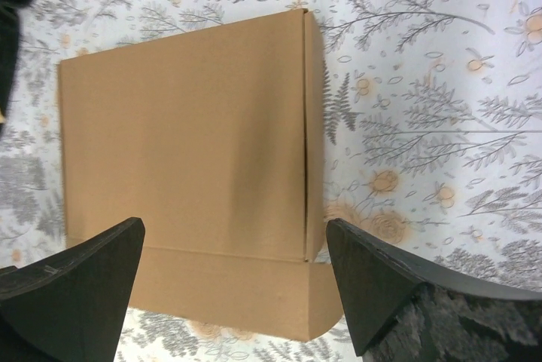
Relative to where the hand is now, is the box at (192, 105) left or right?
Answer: Left, judging by the image.
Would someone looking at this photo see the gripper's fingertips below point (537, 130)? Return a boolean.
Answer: True.
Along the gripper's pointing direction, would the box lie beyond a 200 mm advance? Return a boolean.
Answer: False
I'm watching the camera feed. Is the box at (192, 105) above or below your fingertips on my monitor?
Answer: In the picture, the box at (192, 105) is above the fingertips.
